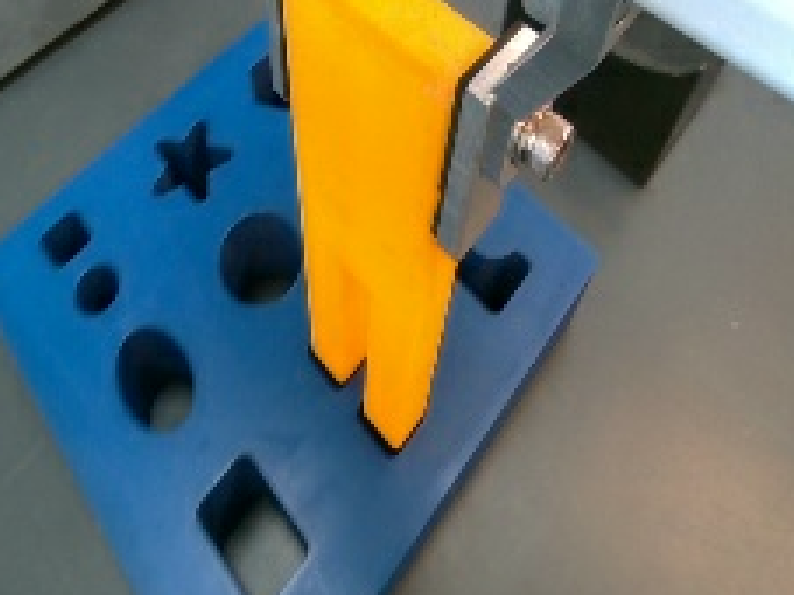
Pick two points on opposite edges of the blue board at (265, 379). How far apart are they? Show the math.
True size: about 23.5 cm
Edge pixels: (28, 221), (445, 499)
Size in pixels = sqrt((445 - 28)^2 + (499 - 221)^2) = 501 px
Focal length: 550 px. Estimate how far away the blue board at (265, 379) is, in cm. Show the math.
Depth = focal length * true size / size in pixels = 550 * 23.5 / 501 = 25.8 cm
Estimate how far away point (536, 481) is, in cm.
27.0
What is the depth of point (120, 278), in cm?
27.3
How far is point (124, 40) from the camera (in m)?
0.421
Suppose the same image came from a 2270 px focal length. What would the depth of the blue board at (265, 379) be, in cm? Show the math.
Depth = focal length * true size / size in pixels = 2270 * 23.5 / 501 = 106.5 cm
